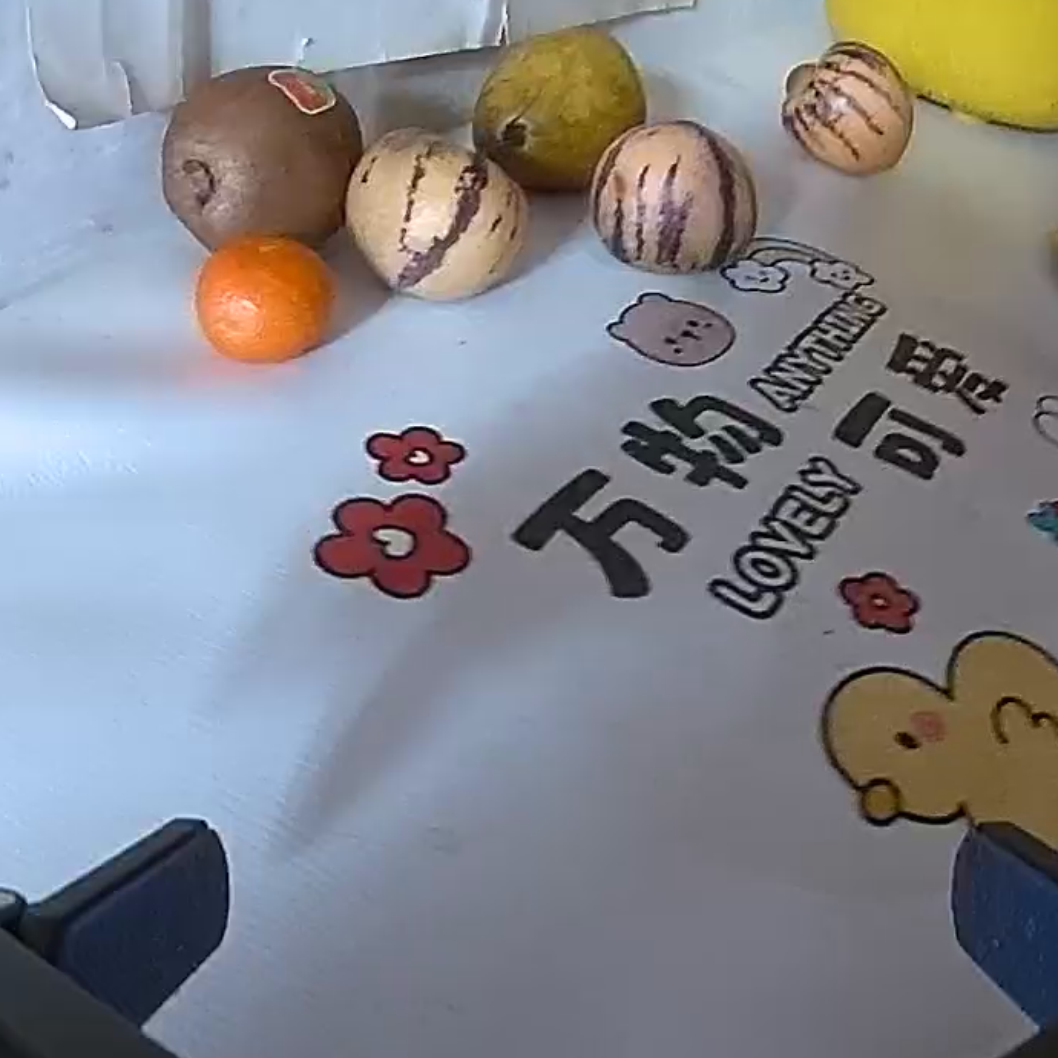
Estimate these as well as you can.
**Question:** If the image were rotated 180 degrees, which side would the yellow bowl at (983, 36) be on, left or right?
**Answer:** Left

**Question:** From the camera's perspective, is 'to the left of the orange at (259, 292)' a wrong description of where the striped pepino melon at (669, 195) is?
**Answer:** Yes

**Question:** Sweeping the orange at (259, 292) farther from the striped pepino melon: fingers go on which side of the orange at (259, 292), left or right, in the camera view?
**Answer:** Right

